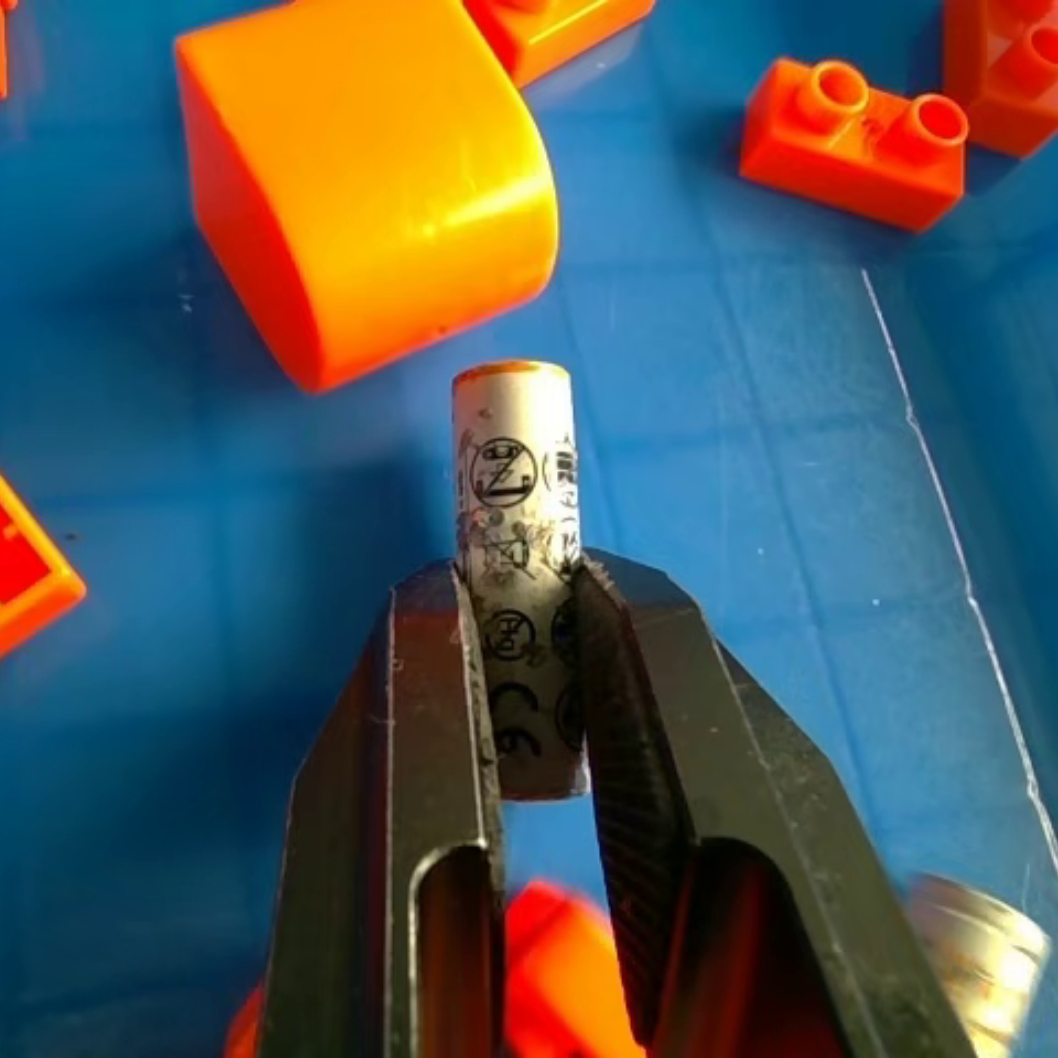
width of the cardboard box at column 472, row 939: Can't see any cardboard box
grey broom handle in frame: No
